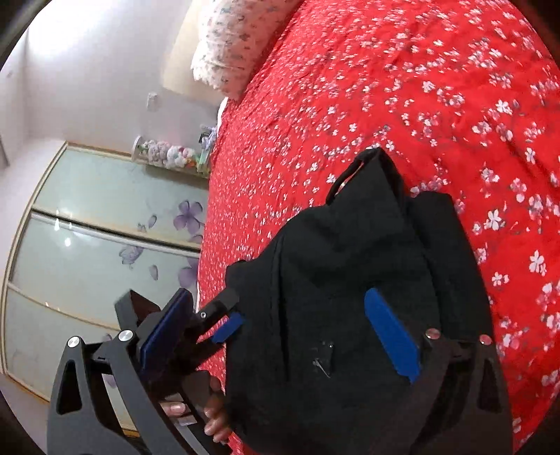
Estimate the distance from the camera to the spot at [346, 209]. I need it in centimeters. Return JSON.
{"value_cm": 15.7}

What distance is the spot at [301, 88] from the camera at, in centimeters? Return JSON.
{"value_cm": 32.5}

Estimate the camera's range to the spot at [216, 105]. I need it in centimeters. Return JSON.
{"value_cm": 144.5}

Give the 3D distance separating the spot at [404, 300] and the spot at [413, 280]. I need it in centimeters. Return JSON.
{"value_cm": 1.3}

